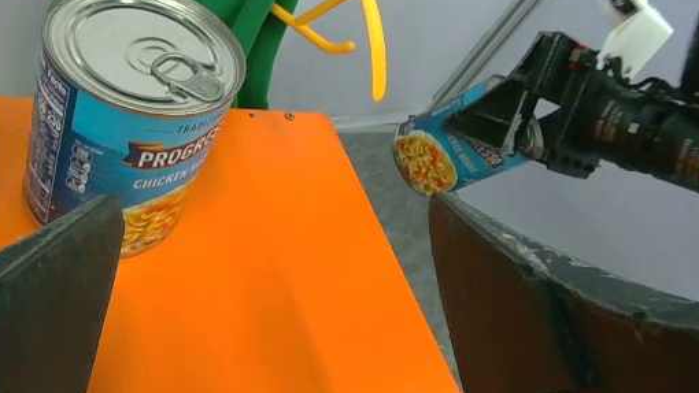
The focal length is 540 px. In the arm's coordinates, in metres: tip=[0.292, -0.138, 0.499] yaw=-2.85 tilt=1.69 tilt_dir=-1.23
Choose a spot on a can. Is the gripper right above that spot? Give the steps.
Can: pixel (140, 67)
Spot straight below the gripper: (156, 390)
Offset right in the picture ≈ -0.045 m
Offset up in the picture ≈ 0.082 m
Picture right, in the arm's axes = (cos(yaw), sin(yaw)) = (cos(-2.85), sin(-2.85)) = (-0.958, -0.287)
Picture up, in the arm's axes = (-sin(yaw), cos(yaw)) = (0.287, -0.958)
Move = offset right × picture right + offset up × picture up = -0.045 × (-0.958, -0.287) + 0.082 × (0.287, -0.958) = (0.067, -0.066) m
Target = tip + move = (0.292, -0.138) + (0.067, -0.066) = (0.359, -0.204) m
Distance to move = √(0.067² + (-0.066)²) = 0.094 m
Lined up (within 0.02 m)? 0.094 ≥ 0.02, so no
